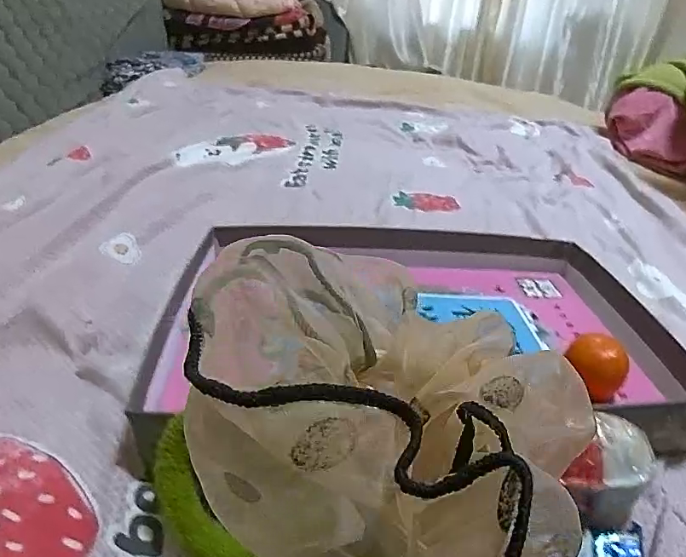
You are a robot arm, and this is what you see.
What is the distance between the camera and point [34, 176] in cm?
57

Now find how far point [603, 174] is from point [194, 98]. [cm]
74

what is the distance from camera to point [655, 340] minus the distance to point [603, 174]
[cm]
-45

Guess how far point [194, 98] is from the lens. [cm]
94

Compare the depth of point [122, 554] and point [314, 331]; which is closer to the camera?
point [314, 331]

